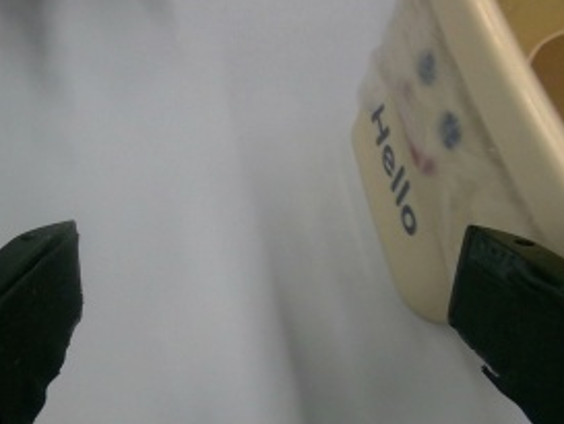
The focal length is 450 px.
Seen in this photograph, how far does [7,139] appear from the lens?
27.0cm

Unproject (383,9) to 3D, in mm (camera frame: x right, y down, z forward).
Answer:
(71, -146, 340)

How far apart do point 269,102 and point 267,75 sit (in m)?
0.022

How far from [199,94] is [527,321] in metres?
0.257

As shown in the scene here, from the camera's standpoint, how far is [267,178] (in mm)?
281

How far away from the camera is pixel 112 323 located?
238 millimetres

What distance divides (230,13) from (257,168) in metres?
0.125

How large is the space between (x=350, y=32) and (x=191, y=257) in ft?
0.645

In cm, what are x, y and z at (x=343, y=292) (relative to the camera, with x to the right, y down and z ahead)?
(3.4, 4.6, 26.0)

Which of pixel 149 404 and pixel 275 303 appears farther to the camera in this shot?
pixel 275 303

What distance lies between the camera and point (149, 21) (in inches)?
12.43

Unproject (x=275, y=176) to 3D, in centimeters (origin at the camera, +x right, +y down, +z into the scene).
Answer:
(-0.5, -2.2, 28.2)

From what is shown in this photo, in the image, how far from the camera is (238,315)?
9.76 inches

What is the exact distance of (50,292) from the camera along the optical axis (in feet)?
0.241

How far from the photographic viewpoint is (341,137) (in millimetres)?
297

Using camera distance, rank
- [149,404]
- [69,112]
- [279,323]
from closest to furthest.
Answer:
[149,404]
[279,323]
[69,112]

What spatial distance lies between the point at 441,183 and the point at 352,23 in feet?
0.616

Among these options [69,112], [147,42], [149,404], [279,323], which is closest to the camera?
[149,404]

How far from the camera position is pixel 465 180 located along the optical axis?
17.3cm

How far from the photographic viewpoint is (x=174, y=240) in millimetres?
259

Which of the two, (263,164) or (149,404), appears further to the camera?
(263,164)

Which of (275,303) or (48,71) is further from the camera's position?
(48,71)

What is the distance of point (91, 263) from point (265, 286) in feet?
0.333
